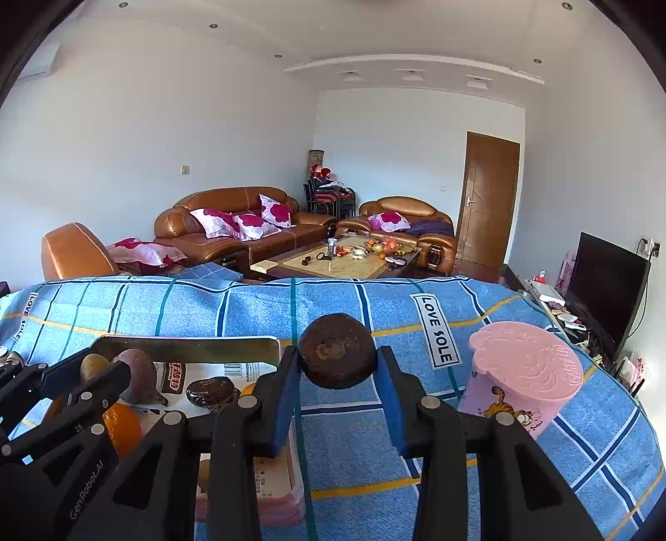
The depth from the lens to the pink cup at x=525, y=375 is 13 cm.
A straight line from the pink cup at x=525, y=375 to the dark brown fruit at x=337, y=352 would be 13 cm long.
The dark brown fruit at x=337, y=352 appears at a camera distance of 11 cm.
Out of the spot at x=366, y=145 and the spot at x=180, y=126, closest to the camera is the spot at x=180, y=126.
